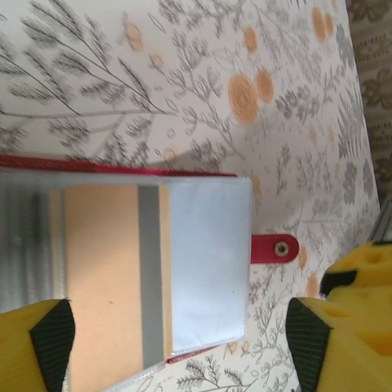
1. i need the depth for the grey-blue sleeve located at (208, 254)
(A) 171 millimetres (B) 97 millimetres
A
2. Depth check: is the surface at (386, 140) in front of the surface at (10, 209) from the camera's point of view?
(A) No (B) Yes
A
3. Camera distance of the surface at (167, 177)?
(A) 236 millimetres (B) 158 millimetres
B
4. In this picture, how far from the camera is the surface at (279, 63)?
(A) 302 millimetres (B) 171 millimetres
A
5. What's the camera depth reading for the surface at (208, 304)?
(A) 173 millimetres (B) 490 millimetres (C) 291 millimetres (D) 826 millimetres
A
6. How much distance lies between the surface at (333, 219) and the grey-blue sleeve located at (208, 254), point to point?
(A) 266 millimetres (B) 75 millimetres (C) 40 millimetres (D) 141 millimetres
A
